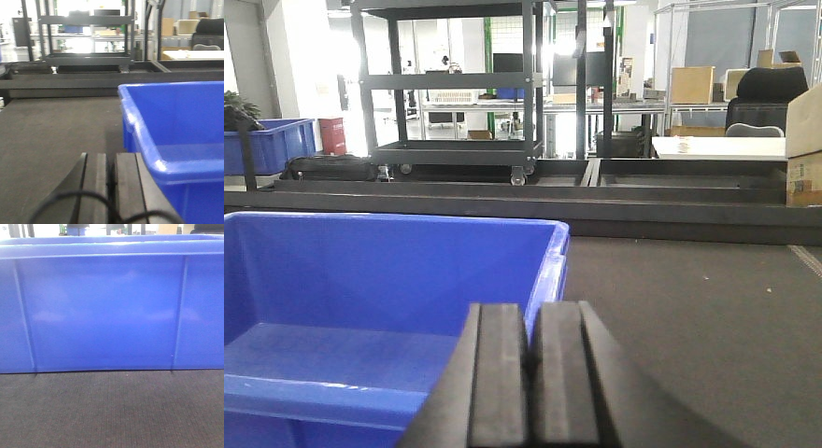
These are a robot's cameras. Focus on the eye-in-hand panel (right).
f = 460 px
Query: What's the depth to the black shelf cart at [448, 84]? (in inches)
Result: 68.4 inches
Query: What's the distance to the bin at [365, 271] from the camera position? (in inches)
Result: 24.8 inches
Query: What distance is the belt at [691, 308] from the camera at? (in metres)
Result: 0.701 metres
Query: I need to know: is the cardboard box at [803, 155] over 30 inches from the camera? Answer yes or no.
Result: yes
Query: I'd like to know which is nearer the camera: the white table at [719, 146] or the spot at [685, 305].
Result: the spot at [685, 305]
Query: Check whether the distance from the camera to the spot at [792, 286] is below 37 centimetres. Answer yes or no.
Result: no
